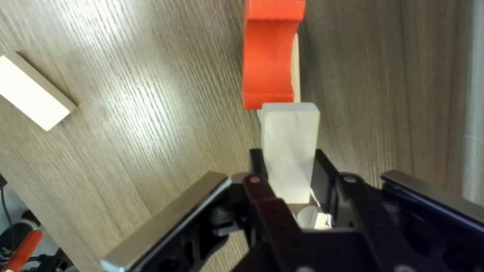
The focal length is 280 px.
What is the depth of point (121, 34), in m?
0.22
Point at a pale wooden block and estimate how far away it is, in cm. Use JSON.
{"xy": [290, 140], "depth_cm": 15.4}
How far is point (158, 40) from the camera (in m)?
0.22
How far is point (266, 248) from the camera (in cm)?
8.3
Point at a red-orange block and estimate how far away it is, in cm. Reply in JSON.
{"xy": [264, 61], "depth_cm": 16.7}
